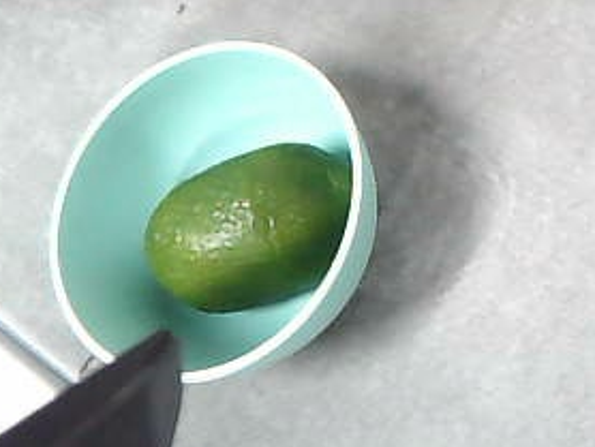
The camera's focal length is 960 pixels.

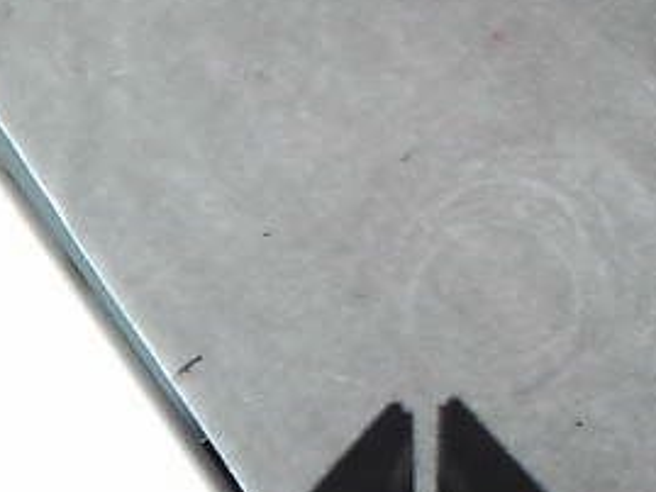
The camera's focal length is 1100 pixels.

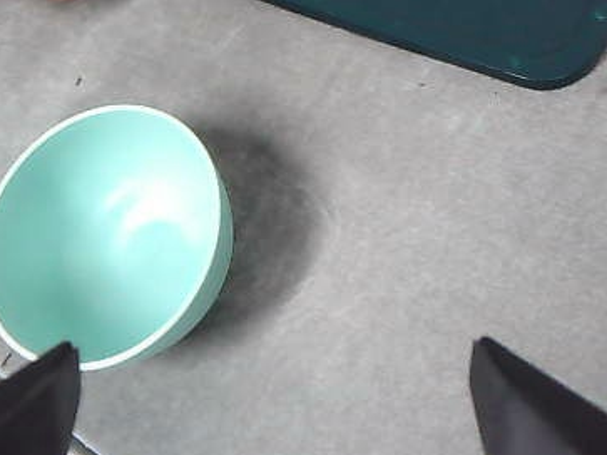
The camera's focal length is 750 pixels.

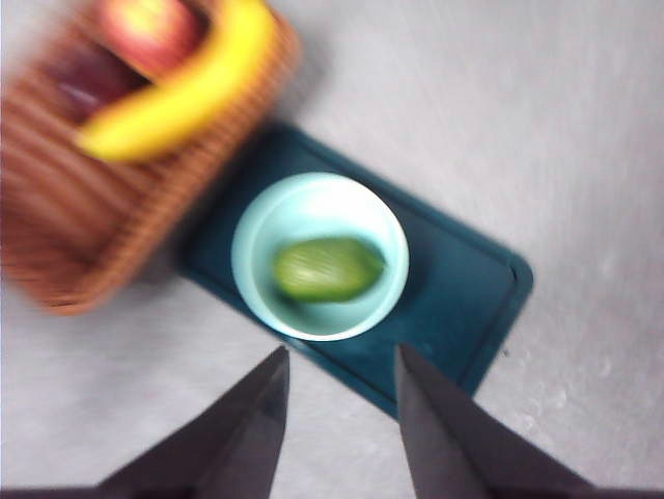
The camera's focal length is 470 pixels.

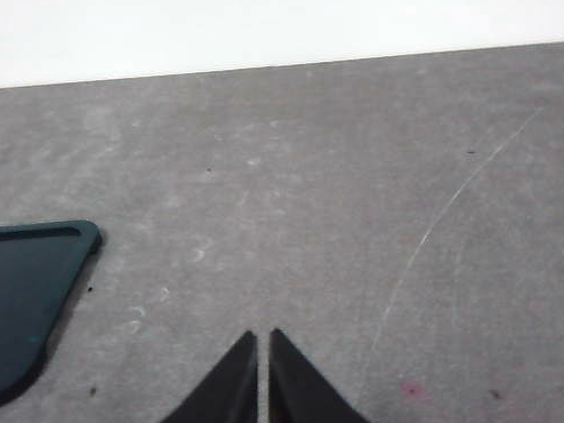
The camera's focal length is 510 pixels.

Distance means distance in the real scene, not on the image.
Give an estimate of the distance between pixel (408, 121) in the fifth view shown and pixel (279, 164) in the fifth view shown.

about 5.7 in

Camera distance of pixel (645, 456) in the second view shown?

about 11.5 in

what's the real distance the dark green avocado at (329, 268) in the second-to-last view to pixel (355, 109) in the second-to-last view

about 6.9 in

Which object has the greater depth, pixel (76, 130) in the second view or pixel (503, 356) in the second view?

pixel (76, 130) in the second view

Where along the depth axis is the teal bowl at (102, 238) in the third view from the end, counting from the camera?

about 15.0 in

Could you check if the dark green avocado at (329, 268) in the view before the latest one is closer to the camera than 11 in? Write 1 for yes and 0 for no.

0

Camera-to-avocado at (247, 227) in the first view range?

about 13.0 in

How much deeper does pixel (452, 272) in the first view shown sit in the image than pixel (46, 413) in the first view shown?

about 9.5 in

